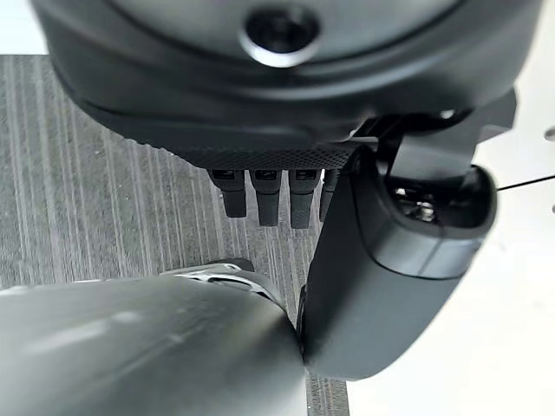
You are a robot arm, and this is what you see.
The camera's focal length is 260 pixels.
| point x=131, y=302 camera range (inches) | 3 |
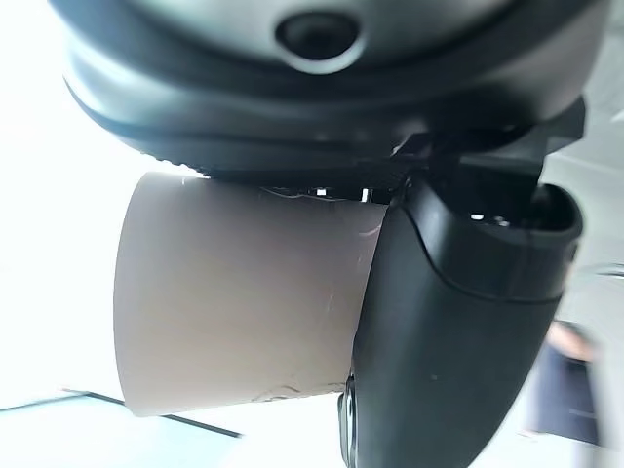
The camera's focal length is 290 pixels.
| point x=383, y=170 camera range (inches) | 3 |
